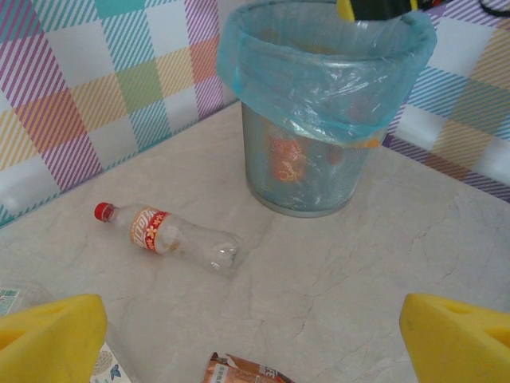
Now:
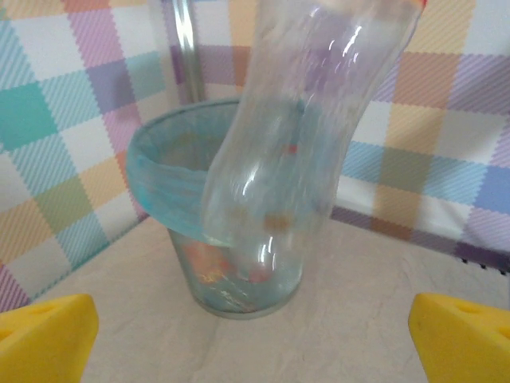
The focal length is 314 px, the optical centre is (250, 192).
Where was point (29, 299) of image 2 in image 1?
[102, 170]
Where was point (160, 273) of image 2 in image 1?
[221, 166]
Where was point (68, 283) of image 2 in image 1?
[137, 161]
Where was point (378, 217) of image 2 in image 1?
[436, 154]
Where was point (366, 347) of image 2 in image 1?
[408, 258]
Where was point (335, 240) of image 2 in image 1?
[391, 166]
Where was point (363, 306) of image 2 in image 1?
[411, 226]
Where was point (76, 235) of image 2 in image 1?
[146, 120]
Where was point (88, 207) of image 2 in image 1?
[159, 94]
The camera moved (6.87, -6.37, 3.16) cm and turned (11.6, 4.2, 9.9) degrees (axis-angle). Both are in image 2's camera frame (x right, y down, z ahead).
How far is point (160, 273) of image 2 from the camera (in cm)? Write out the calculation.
Same point in image 1: (221, 166)
Lens distortion: small
Without the rotation = (221, 166) rotated by (-11.6, -4.2, -9.9) degrees = (199, 237)
Disparity in x = 199 - 160 = 39 px
Pixels from centre = 199 - 250 = -51 px
Depth = (focal length * move right - pixels from centre * move ahead) / disparity = (314 * 6.87 - (-51) * 3.16) / 39 = (2157.18 - (-161.16)) / 39 = 2318.34 / 39 = 59.4 cm
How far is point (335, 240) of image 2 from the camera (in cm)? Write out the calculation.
Same point in image 1: (391, 166)
Lens distortion: small
Without the rotation = (391, 166) rotated by (-11.6, -4.2, -9.9) degrees = (363, 208)
Disparity in y = 208 - 240 = -32 px
Pixels from centre = 208 - 192 = 16 px
Depth = (focal length * move down - pixels from centre * move ahead) / disparity = (314 * (-6.37) - 16 * 3.16) / (-32) = (-2000.18 - 50.56) / (-32) = -2050.74 / (-32) = 64.1 cm
